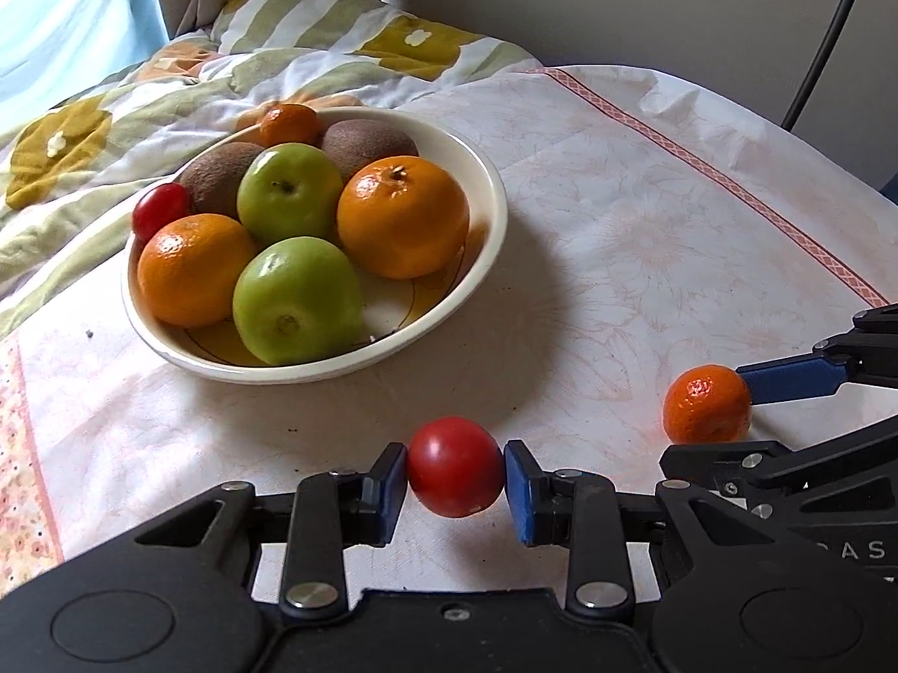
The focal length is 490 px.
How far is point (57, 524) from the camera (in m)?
0.163
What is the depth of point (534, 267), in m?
0.254
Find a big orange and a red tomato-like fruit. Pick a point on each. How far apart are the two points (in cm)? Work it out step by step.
Big orange: at (188, 268), depth ≈ 18.8 cm
Red tomato-like fruit: at (455, 463), depth ≈ 14.6 cm
Difference in the image plane ≈ 13.4 cm
Depth difference = 18.8 − 14.6 = 4.2 cm
Straight-line distance = √(difference in the image plane² + depth difference²) = √(13.4² + 4.2²) = 14.0 cm
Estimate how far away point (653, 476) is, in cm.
19.0
